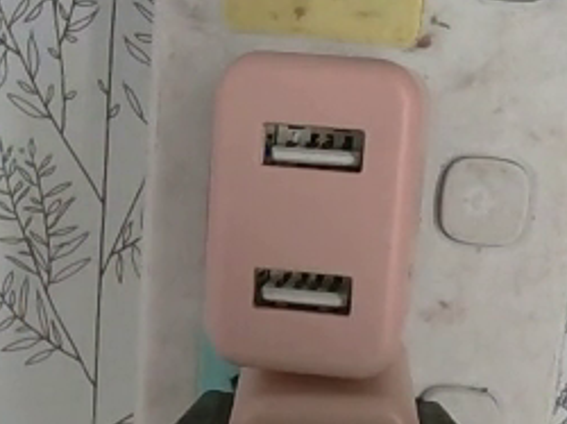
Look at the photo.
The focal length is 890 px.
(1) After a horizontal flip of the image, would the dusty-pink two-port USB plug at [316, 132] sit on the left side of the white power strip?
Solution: no
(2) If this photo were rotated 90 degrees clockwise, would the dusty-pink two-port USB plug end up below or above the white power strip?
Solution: above
